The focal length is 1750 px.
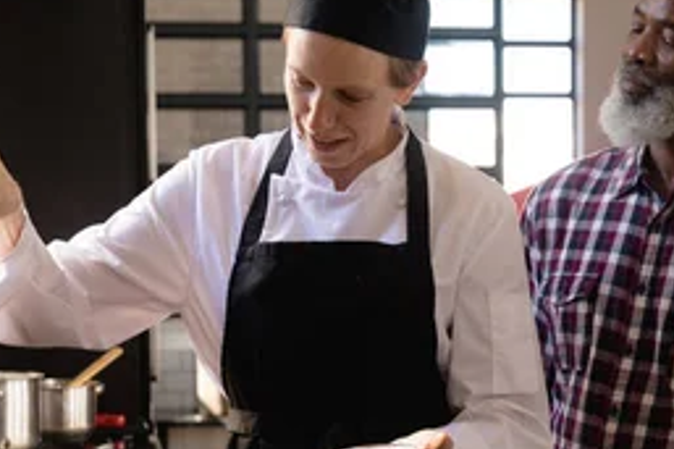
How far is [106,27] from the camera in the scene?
4.10 meters

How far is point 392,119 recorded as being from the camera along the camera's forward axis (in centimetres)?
235

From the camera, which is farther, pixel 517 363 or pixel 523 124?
pixel 523 124

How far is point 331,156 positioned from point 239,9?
4467 mm

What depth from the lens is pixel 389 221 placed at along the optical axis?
2276 mm

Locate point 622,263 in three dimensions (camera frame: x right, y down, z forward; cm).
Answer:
(41, 6, 251)

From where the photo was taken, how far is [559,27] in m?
11.8

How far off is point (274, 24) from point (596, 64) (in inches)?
216

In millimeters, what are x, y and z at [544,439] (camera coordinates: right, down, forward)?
(261, 271, 2190)

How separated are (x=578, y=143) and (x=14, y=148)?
7.87 m

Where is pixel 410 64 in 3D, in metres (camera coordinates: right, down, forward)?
(0.09, -0.20, 2.24)

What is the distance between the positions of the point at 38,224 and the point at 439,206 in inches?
76.7

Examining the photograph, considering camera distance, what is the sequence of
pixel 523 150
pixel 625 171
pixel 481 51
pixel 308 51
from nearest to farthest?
pixel 308 51 < pixel 625 171 < pixel 481 51 < pixel 523 150

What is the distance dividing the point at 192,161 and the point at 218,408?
3267 mm

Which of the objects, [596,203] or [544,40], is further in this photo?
[544,40]

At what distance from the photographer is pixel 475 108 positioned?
6360 millimetres

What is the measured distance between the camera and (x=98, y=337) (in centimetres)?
237

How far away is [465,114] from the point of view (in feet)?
21.2

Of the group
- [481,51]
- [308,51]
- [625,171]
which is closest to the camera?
[308,51]

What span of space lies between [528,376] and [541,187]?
24.2 inches

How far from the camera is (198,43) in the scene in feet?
21.8

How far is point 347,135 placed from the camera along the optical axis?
2.17 metres

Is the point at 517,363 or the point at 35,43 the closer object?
the point at 517,363
